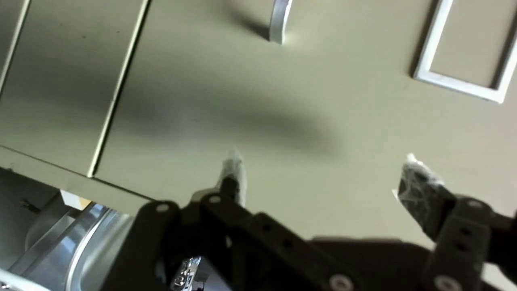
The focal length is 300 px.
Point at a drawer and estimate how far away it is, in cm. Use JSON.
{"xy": [76, 35], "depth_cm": 20.4}
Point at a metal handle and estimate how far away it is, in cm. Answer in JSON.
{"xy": [279, 17], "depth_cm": 16.8}
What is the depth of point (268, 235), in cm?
8.8
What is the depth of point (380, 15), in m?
0.188
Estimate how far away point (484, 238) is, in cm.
8.9
